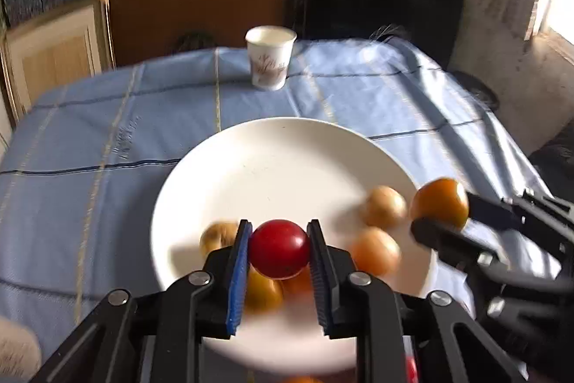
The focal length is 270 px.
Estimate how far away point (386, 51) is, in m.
0.546
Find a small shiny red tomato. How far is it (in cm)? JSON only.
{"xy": [278, 248], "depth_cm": 10.5}
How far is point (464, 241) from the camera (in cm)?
10.7
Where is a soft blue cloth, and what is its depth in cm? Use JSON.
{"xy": [87, 163], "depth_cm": 28.6}
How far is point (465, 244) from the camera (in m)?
0.105
